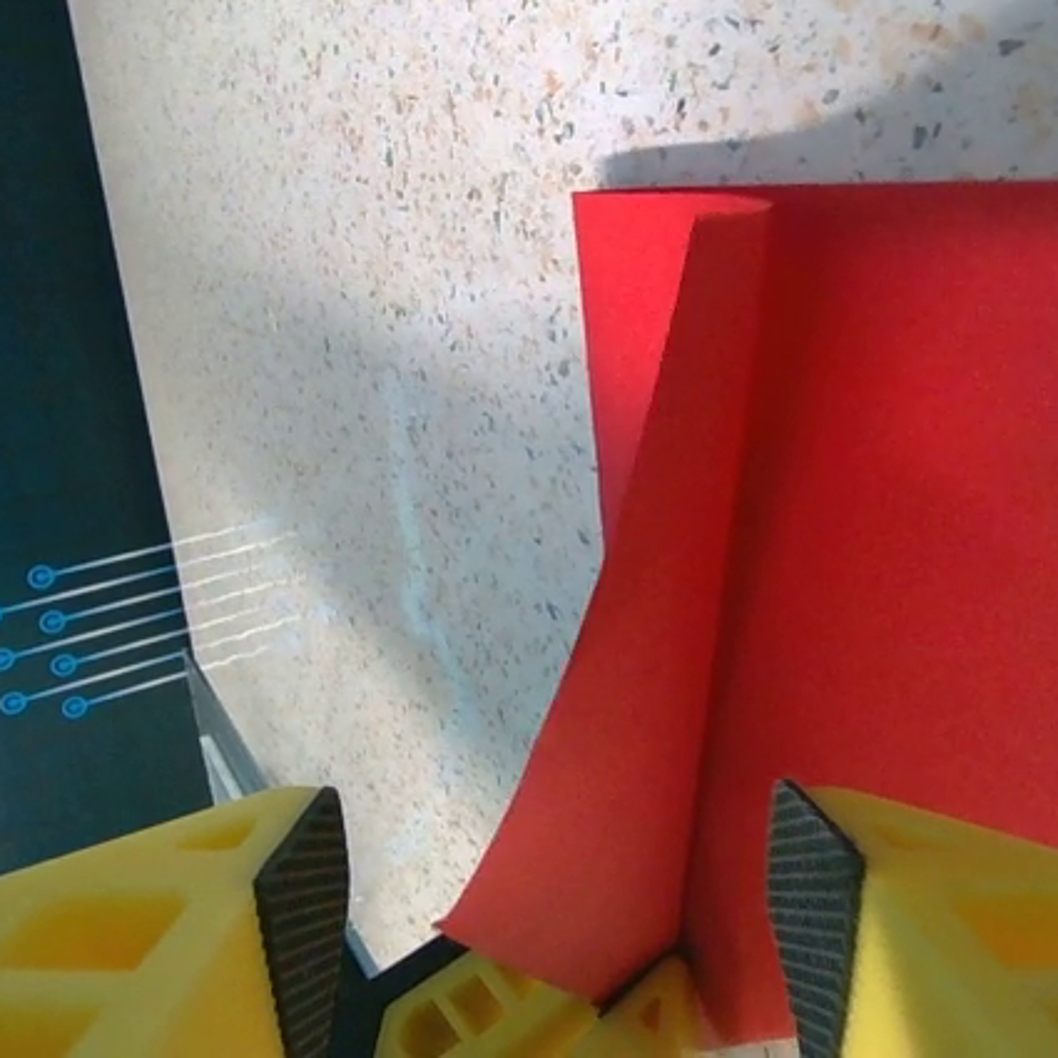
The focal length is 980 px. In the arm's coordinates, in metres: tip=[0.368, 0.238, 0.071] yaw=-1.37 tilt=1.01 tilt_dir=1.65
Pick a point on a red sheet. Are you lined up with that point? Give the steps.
Red sheet: at (875, 397)
Where the gripper would land, going straight down: (971, 643)
Error right in the picture ≈ -0.018 m
Error up in the picture ≈ 0.028 m
Picture right, in the arm's axes = (cos(yaw), sin(yaw)) = (cos(-1.37), sin(-1.37)) = (0.199, -0.980)
Picture up, in the arm's axes = (-sin(yaw), cos(yaw)) = (0.980, 0.199)
Move = error right × picture right + error up × picture up = -0.018 × (0.199, -0.980) + 0.028 × (0.980, 0.199) = (0.024, 0.023) m
Target = tip + move = (0.368, 0.238) + (0.024, 0.023) = (0.392, 0.261) m
Distance to move = √(0.024² + 0.023²) = 0.033 m
Lined up (within 0.02 m)? 0.033 ≥ 0.02, so no
